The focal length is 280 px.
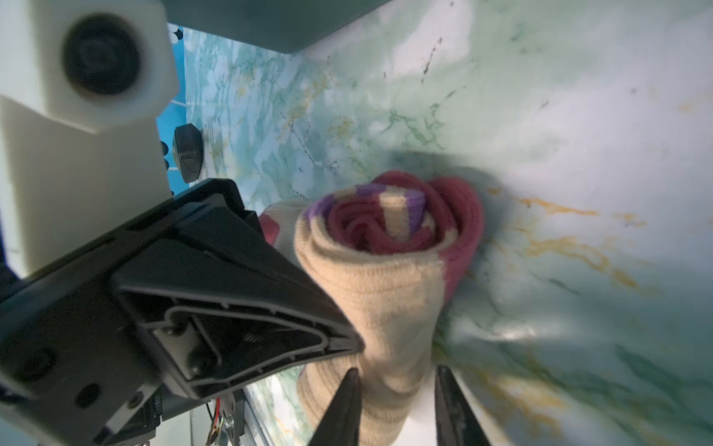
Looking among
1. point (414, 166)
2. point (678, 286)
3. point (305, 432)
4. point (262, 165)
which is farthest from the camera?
point (262, 165)

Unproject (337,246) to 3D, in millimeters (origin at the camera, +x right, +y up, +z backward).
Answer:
(-5, -6, -83)

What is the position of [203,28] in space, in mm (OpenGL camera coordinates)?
(-74, 89, -149)

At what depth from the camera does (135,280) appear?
0.097 meters

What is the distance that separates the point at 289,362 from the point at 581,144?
0.120 m

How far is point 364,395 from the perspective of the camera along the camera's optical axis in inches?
3.79

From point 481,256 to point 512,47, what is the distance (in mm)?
59

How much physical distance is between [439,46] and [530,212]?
0.063 metres

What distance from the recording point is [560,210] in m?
0.067

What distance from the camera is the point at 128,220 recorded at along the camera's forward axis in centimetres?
12.6

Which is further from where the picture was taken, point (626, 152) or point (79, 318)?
point (79, 318)

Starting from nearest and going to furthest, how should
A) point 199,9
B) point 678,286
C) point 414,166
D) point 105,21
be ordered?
point 678,286 → point 105,21 → point 414,166 → point 199,9

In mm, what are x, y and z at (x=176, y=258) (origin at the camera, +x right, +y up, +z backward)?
(-60, -11, -105)

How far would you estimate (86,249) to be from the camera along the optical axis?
0.365ft

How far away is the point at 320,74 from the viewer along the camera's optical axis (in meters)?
0.162

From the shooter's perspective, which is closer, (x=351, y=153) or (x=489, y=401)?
(x=489, y=401)

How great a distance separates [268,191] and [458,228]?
18.8 centimetres

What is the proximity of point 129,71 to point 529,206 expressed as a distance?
0.118m

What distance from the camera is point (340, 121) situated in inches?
5.86

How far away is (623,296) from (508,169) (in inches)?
1.63

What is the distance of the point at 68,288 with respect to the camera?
0.093m

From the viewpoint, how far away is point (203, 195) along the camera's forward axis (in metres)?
0.150

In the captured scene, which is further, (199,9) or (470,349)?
(199,9)
